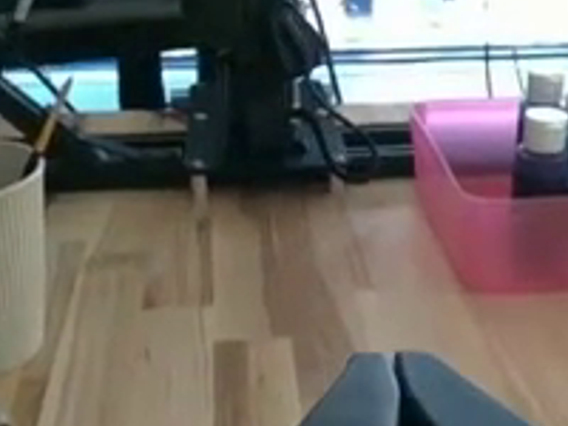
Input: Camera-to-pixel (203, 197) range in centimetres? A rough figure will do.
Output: 70 centimeters
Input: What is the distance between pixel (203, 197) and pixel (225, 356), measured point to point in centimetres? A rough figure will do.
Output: 21 centimeters
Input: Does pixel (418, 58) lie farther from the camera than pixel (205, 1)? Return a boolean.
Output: true
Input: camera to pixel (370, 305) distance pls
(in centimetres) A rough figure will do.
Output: 56 centimeters
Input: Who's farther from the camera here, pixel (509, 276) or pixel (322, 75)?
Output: pixel (322, 75)
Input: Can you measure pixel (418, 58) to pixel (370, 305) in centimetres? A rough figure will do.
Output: 317 centimeters
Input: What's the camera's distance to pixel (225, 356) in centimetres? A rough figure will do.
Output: 51 centimeters
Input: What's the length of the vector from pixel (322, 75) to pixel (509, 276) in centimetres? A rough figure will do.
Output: 26 centimeters
